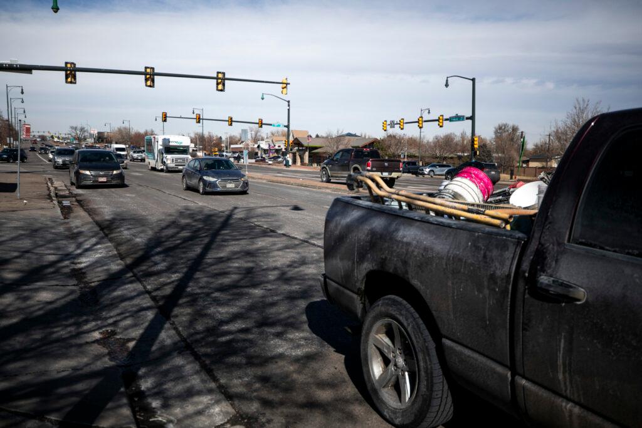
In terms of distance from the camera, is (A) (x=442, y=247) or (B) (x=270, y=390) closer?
(A) (x=442, y=247)

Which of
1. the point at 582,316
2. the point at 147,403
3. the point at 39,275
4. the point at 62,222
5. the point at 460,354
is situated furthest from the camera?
the point at 62,222

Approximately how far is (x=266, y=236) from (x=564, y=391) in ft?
28.4

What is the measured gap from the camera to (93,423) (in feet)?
10.9

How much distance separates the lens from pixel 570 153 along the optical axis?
7.88 ft

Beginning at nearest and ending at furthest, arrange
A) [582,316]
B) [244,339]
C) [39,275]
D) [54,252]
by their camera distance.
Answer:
1. [582,316]
2. [244,339]
3. [39,275]
4. [54,252]

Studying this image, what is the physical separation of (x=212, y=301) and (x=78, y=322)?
1.46m

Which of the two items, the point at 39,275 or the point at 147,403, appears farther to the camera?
the point at 39,275

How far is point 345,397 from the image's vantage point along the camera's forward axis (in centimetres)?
374

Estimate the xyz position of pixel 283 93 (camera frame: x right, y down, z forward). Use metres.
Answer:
(-2.47, -8.02, 33.31)

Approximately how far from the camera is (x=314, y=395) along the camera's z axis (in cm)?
378

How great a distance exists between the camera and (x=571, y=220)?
2.27 metres

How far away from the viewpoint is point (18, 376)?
13.0ft

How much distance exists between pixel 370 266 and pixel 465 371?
3.41 ft

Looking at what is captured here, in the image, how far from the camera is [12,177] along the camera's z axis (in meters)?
26.2

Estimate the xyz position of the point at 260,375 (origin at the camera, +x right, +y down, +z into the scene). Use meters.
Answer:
(-0.49, 1.31, 4.09)

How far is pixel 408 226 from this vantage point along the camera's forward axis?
10.4ft

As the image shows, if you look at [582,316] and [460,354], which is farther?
[460,354]

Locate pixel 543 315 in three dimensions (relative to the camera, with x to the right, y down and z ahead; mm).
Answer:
(974, 444, 2195)

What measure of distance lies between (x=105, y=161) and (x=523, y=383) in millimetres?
22354

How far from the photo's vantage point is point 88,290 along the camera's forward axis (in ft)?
21.5

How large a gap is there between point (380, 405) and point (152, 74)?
27.9m

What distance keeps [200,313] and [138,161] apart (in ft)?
243
